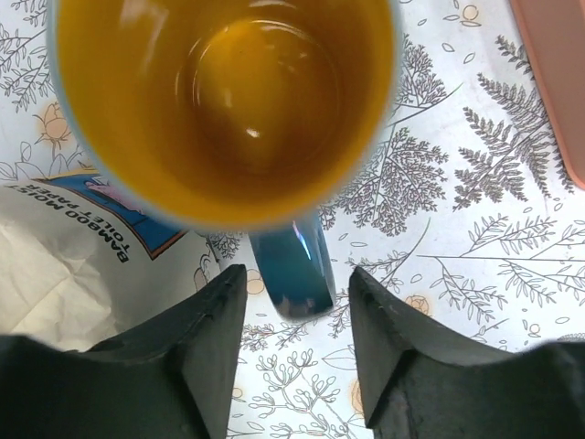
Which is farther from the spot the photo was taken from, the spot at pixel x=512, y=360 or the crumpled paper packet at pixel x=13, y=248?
crumpled paper packet at pixel x=13, y=248
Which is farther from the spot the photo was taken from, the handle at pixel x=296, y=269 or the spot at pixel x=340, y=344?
spot at pixel x=340, y=344
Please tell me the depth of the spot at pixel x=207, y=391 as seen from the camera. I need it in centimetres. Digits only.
8.9
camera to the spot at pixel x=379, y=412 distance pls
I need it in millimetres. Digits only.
92
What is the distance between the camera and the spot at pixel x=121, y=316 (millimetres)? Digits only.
115
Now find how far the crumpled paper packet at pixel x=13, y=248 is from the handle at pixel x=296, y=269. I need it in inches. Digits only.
3.0
